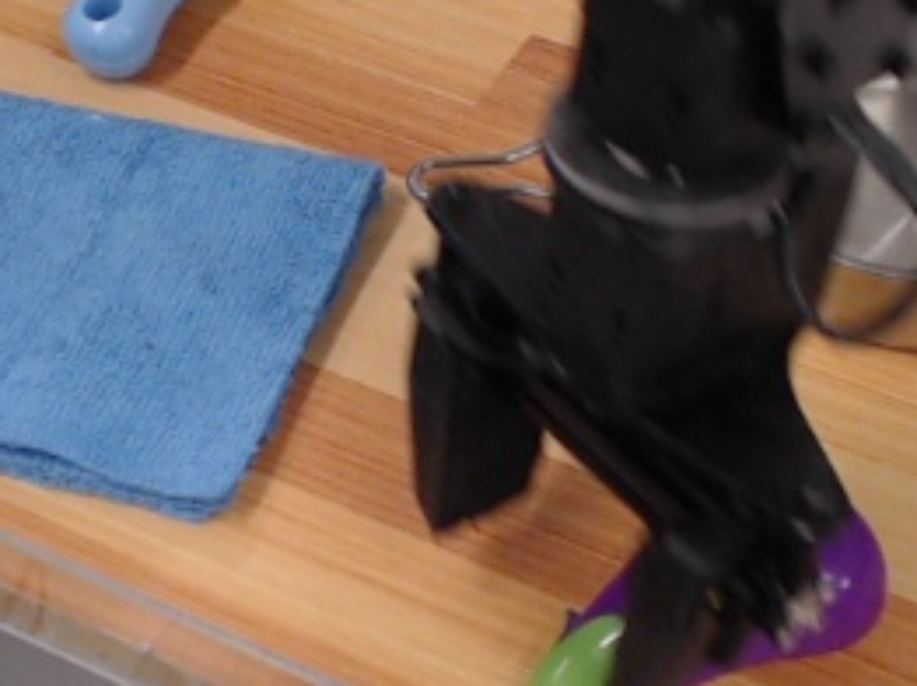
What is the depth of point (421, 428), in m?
0.40
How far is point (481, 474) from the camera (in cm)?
41.3
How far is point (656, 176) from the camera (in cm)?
32.6
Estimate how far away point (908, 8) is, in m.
0.33
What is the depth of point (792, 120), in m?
0.32
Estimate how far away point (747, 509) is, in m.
0.35
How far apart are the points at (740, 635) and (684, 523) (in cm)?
3.8
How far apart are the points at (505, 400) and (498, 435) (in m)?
0.008
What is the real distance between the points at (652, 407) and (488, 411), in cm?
5.8
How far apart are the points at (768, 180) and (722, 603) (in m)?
0.07
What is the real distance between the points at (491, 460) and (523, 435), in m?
0.008
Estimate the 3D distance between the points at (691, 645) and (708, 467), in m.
0.03
